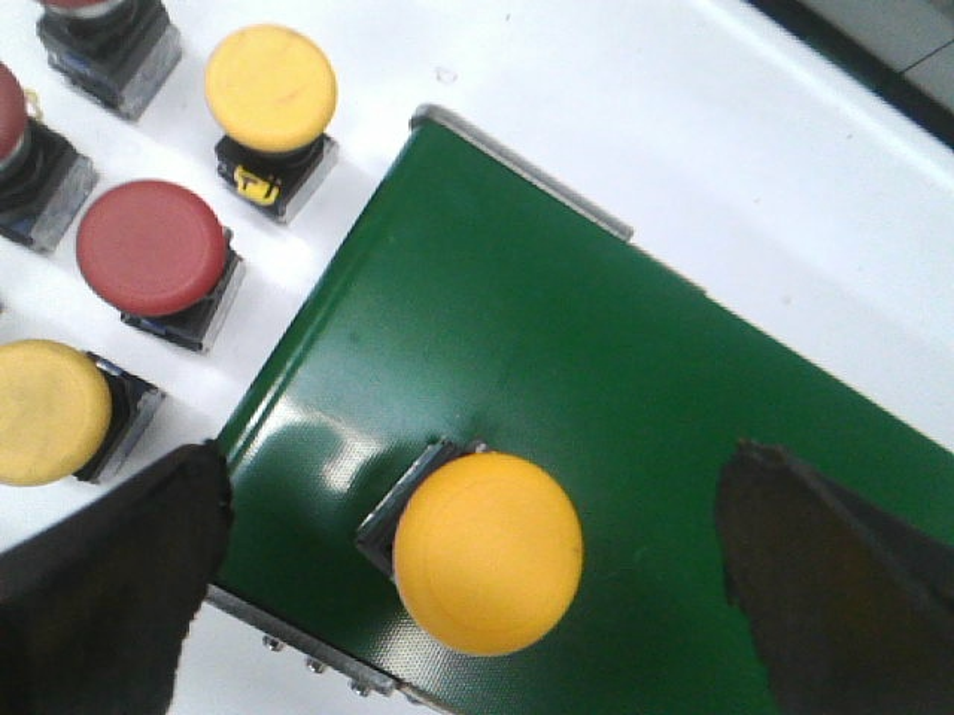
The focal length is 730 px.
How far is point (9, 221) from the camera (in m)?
0.240
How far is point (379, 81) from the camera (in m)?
0.302
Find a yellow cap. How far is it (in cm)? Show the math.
Pixel: (270, 78)
Opposite edges: (206, 89), (336, 89)
Span in the image = 336 - 206 = 130 px
Physical span ≈ 3.7 cm
Depth = focal length × physical span / span in the image = 730 × 3.7 / 130 = 20.8 cm
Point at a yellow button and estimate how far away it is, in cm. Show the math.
Pixel: (488, 542)
Opposite edges: (488, 453), (488, 654)
Span in the image = 654 - 453 = 201 px
Physical span ≈ 4.0 cm
Depth = focal length × physical span / span in the image = 730 × 4.0 / 201 = 14.5 cm
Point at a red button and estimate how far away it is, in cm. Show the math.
Pixel: (151, 242)
Opposite edges: (151, 180), (151, 315)
Span in the image = 315 - 180 = 135 px
Physical span ≈ 3.7 cm
Depth = focal length × physical span / span in the image = 730 × 3.7 / 135 = 20.0 cm
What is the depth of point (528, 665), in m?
0.214
